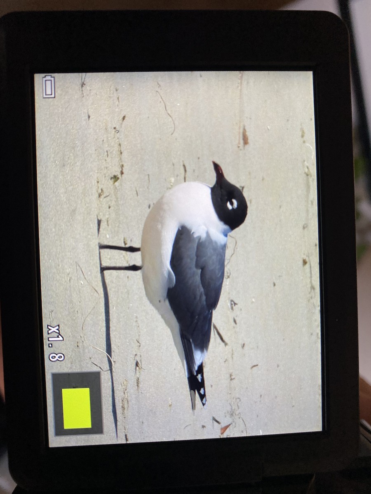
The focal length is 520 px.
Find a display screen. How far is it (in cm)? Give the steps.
Location: (176, 254)
Edge pixels: (170, 73), (185, 438)
Apparent size = sqrt((185 - 170)**2 + (438 - 73)**2) = 365 px
Physical size ~ 6.1 cm
Depth = focal length * physical size / apparent size = 520 * 6.1 / 365 = 8.7 cm
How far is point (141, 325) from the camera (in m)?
0.087
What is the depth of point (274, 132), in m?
0.088
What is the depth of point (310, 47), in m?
0.088
